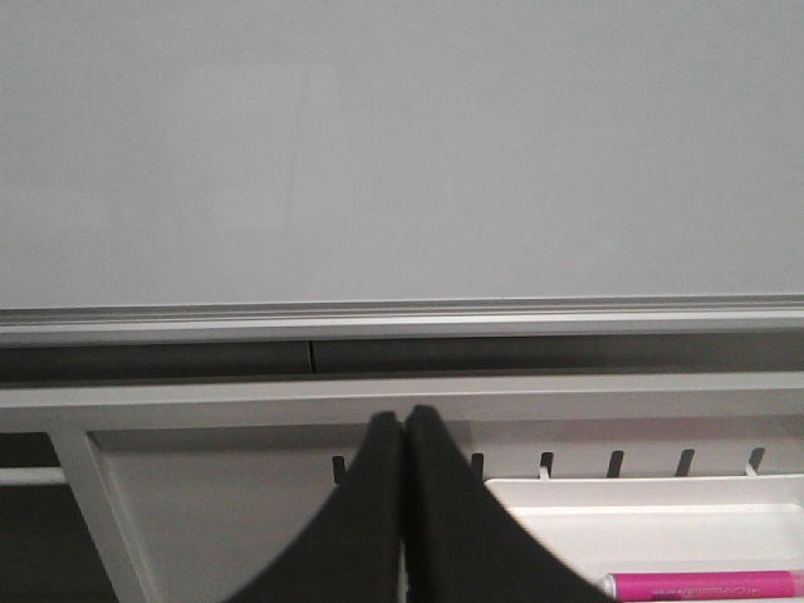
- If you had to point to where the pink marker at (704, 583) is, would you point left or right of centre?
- right
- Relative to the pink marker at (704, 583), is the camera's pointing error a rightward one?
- no
